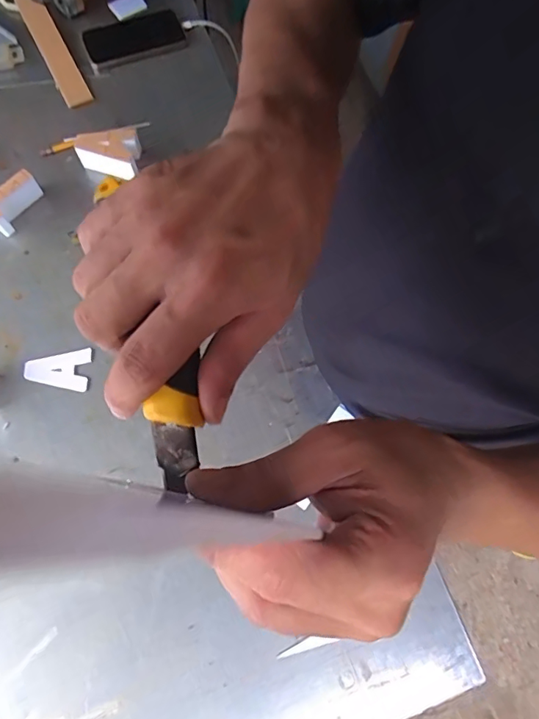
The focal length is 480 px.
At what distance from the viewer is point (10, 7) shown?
808mm

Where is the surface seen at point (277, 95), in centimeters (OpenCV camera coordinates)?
(0.4, -12.8, 23.5)

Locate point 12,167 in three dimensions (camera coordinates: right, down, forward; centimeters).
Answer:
(-38.6, -28.8, 72.7)

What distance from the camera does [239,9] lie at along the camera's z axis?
1.802 m

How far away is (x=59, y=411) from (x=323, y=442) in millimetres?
517

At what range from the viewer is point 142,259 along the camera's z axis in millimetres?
195

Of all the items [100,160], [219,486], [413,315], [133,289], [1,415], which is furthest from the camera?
[100,160]

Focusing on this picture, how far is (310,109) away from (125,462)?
1.591 feet

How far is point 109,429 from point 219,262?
47.9cm

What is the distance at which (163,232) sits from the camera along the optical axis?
19.2 centimetres

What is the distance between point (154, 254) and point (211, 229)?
0.081 ft

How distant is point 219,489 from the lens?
0.176 m

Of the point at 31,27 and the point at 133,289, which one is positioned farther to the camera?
the point at 31,27

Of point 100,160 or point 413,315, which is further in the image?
point 100,160

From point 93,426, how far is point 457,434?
43.0 cm

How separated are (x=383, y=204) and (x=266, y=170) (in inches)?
5.93

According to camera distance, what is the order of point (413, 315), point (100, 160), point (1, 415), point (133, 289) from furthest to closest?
1. point (100, 160)
2. point (1, 415)
3. point (413, 315)
4. point (133, 289)

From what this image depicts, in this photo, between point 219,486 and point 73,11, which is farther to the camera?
point 73,11

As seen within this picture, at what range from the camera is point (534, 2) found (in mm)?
259

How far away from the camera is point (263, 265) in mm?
200

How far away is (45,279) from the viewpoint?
0.674 metres

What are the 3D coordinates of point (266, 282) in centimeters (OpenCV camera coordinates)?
(-0.1, -3.2, 20.3)

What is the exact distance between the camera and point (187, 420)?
0.210 m
